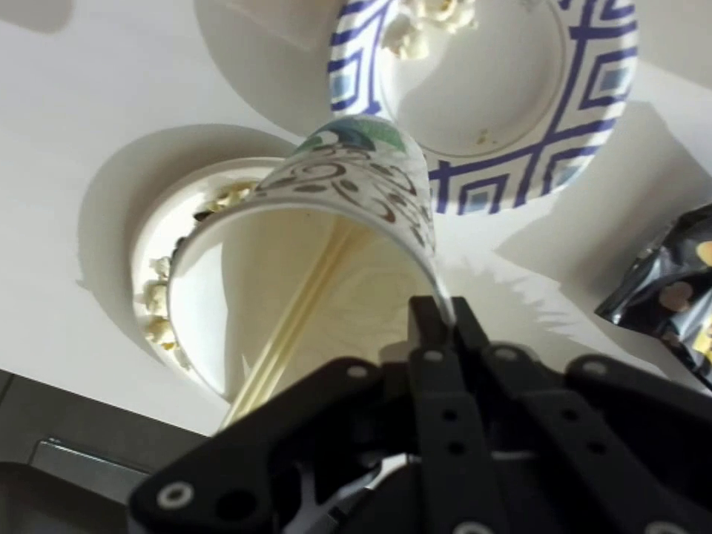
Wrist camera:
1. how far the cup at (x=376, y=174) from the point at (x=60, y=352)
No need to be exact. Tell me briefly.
They're about 0.39 metres apart.
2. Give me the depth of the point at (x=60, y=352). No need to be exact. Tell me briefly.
It's roughly 0.46 metres from the lens.
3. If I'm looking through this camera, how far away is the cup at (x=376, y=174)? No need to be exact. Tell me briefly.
The cup at (x=376, y=174) sits about 0.18 metres away.
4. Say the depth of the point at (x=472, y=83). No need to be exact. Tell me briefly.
Roughly 0.31 metres.
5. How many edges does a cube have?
Twelve
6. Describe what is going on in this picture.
A black gripper is holding a patterned cup by its rim, with pale sticks inside it, above a white table. Under and behind the cup are a white round dish and a plate with a blue pattern, both with some popcorn on them. A shiny black wrapper lies off to the right.
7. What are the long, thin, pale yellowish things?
Wooden sticks, likely chopsticks
